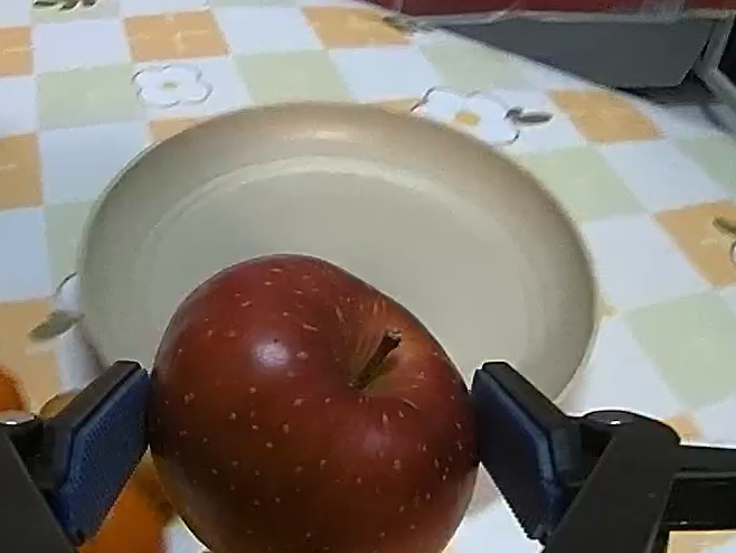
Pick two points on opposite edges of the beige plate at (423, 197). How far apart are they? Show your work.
Physical span ≈ 19.8 cm
Edge pixels: (85, 226), (590, 259)
Span in the image = √((590 − 85)² + (259 − 226)²) = 506 px
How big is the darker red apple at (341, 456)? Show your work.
Physical span ≈ 5.7 cm
Edge pixels: (171, 319), (448, 542)
Span in the image = √((448 − 171)² + (542 − 319)²) = 356 px
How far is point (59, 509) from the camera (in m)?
0.092
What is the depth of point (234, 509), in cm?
11.8
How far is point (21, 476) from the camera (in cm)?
8.0
